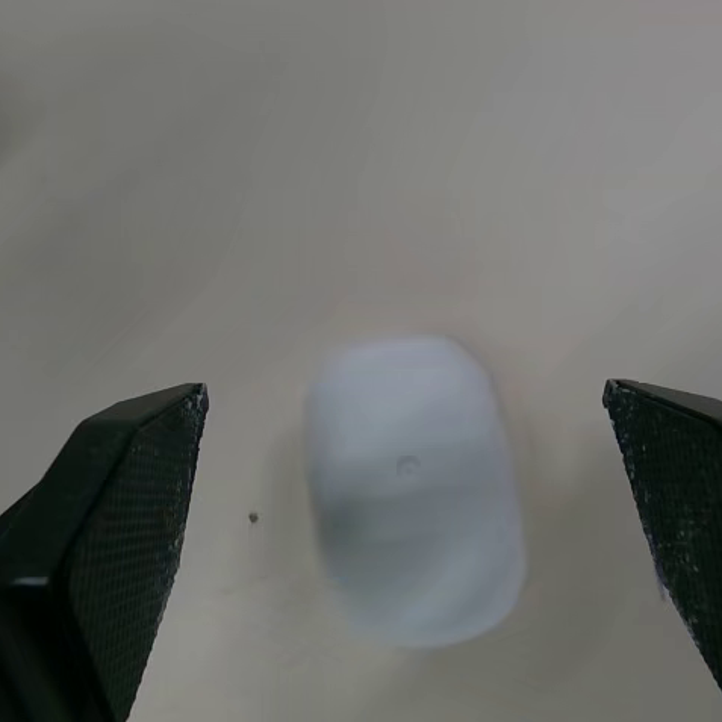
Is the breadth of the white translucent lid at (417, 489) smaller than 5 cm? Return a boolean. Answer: true
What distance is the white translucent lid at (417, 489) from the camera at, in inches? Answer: approximately 4.6 in
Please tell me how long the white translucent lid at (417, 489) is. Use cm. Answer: approximately 6.2 cm
